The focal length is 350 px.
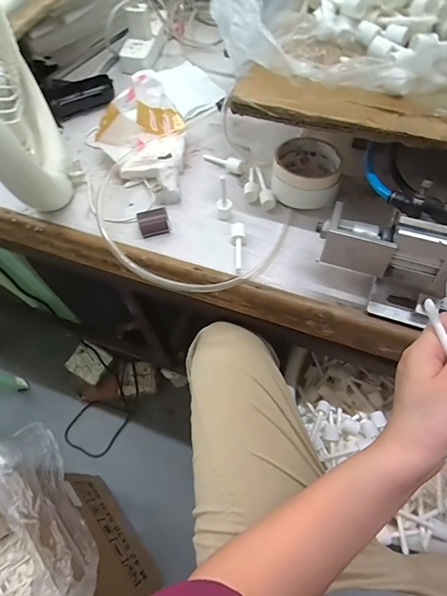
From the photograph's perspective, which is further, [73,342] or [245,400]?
[73,342]

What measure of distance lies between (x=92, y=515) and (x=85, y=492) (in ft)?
0.194

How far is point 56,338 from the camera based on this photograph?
103.4cm

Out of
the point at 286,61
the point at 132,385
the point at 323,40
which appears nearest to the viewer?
the point at 286,61

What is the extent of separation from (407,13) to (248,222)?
0.890 ft

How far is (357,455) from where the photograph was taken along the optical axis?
0.820ft

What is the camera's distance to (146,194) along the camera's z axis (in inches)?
18.84

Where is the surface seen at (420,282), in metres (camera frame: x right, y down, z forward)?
(0.187, -0.015, 0.329)

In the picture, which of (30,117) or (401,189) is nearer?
(401,189)

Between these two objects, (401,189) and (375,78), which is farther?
(401,189)

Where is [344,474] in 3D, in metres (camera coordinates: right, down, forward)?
(0.087, 0.127, 0.250)

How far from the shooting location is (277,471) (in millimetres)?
368

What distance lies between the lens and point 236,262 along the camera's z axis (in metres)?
0.414

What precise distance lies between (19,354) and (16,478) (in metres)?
0.641

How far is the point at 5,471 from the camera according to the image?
1.800 feet

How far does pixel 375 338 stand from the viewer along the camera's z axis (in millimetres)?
379

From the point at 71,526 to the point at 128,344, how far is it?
425 millimetres

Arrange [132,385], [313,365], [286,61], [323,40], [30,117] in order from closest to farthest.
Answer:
[286,61] → [323,40] → [30,117] → [313,365] → [132,385]

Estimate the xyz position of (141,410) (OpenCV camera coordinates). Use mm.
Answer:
(-247, 342, 1048)

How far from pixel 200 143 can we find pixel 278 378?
0.371m

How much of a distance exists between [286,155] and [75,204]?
297mm

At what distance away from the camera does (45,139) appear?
481 millimetres

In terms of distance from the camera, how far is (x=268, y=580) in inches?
9.34
